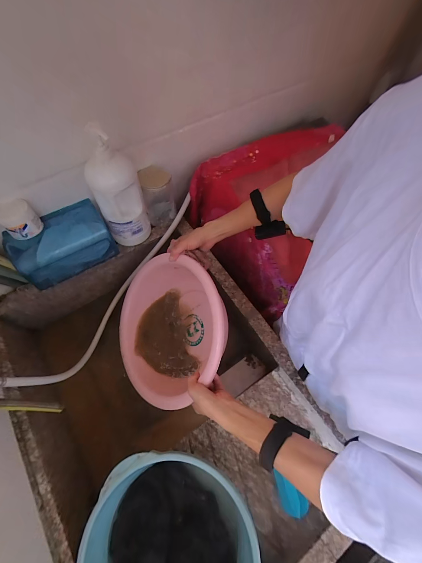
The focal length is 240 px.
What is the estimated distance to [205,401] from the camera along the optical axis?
42.5 centimetres

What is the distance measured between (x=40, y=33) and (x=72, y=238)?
0.410m

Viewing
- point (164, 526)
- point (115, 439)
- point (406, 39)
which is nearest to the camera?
point (164, 526)

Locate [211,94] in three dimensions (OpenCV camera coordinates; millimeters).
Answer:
(1, -482, 623)

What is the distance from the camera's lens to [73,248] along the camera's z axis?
0.585 metres

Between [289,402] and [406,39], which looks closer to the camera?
[289,402]

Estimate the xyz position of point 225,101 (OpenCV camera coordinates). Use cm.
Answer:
(3.9, -49.5, 66.3)

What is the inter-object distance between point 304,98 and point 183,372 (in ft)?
3.143

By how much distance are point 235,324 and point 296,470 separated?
0.438 meters

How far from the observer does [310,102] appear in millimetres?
861

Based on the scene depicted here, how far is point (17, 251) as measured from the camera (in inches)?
21.31

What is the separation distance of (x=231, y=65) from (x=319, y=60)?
0.367 metres

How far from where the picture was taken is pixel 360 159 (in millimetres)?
261

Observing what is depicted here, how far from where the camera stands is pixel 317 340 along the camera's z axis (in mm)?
326

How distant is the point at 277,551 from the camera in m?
0.482

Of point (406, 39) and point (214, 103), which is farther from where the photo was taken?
point (406, 39)

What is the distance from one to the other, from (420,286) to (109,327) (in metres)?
0.753

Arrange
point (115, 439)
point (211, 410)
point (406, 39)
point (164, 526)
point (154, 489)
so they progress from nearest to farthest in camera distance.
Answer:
1. point (211, 410)
2. point (164, 526)
3. point (154, 489)
4. point (115, 439)
5. point (406, 39)

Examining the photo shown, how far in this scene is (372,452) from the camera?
10.88 inches

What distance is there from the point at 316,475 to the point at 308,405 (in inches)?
10.40

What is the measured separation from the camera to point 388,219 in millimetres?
213

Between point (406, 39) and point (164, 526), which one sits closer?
point (164, 526)

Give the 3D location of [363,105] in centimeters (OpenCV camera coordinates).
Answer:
(65.2, -75.3, 103.0)
